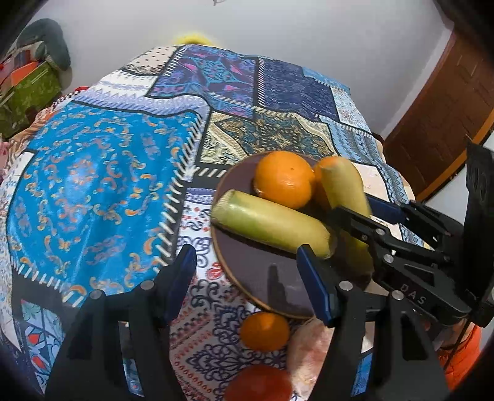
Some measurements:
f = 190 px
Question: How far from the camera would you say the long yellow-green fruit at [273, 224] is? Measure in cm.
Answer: I'd estimate 15 cm.

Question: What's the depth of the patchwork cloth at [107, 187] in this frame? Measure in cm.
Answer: Estimated at 15 cm.

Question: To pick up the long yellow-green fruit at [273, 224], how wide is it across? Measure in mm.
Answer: Something like 35 mm.

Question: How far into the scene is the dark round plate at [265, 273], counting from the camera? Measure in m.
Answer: The depth is 0.15 m.

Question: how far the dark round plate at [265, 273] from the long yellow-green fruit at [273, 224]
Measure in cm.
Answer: Around 4 cm, point to point.

